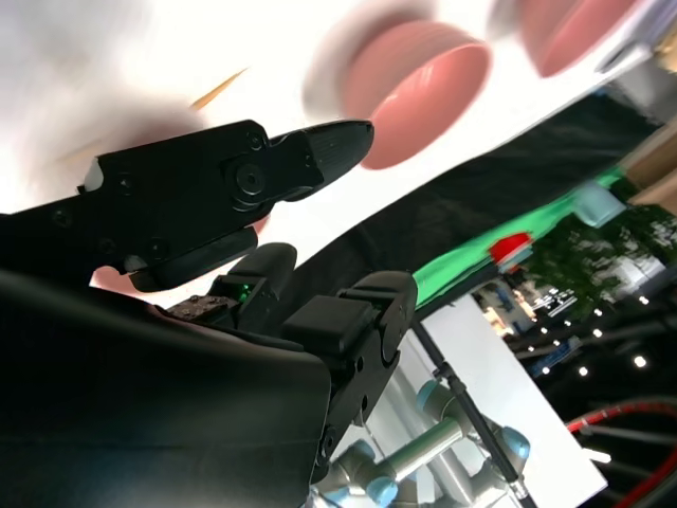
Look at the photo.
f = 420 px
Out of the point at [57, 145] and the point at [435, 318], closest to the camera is the point at [57, 145].
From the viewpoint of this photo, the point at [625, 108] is 91.9 centimetres away.
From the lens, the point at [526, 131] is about 94.4 centimetres away.
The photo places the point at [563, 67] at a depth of 37.7 centimetres.
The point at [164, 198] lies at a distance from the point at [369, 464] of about 143.9 centimetres.
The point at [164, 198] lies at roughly 8.0 centimetres from the camera.
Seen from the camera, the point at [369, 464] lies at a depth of 134.1 centimetres.
